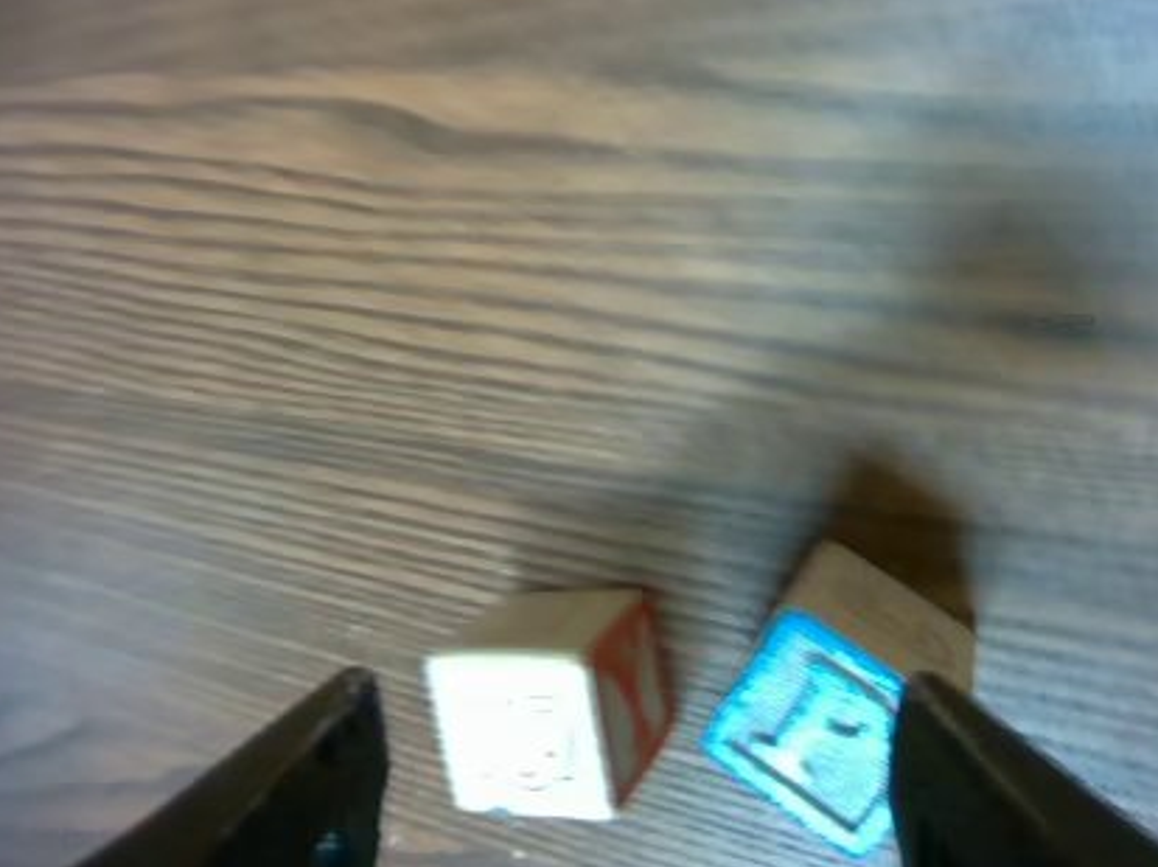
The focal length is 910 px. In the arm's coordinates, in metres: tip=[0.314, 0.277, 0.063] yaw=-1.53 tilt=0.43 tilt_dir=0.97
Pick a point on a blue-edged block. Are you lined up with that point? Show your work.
Blue-edged block: pixel (806, 714)
Where the gripper would land: (775, 520)
Error right in the picture ≈ 0.011 m
Error up in the picture ≈ -0.017 m
Picture right, in the arm's axes = (cos(yaw), sin(yaw)) = (cos(-1.53), sin(-1.53)) = (0.041, -0.999)
Picture up, in the arm's axes = (-sin(yaw), cos(yaw)) = (0.999, 0.041)
Move = error right * picture right + error up * picture up = 0.011 * (0.041, -0.999) + (-0.017) * (0.999, 0.041) = (-0.017, -0.012) m
New position = tip + move = (0.314, 0.277) + (-0.017, -0.012) = (0.297, 0.265) m
Length of the move = sqrt((-0.017)^2 + (-0.012)^2) = 0.021 m
Lined up (within 0.02 m)? 0.021 >= 0.02, so no
